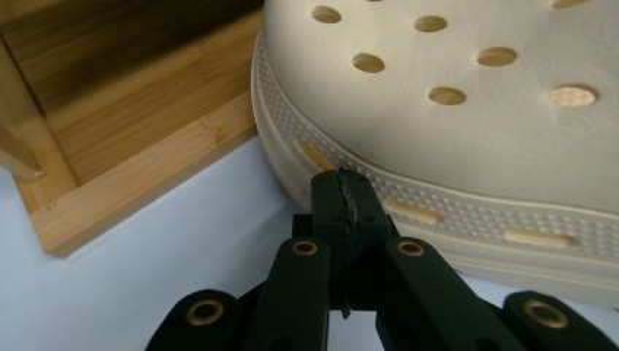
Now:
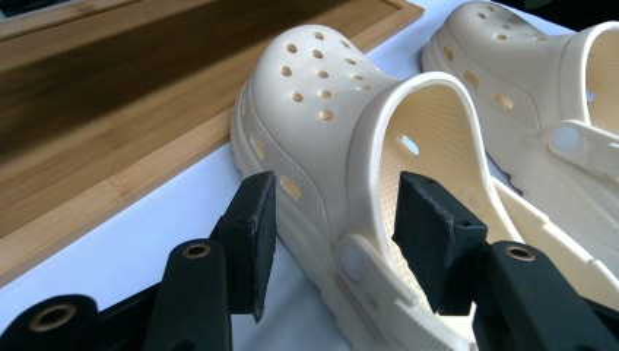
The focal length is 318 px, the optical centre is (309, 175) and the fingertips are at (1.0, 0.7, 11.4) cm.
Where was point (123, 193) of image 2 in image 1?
[217, 139]
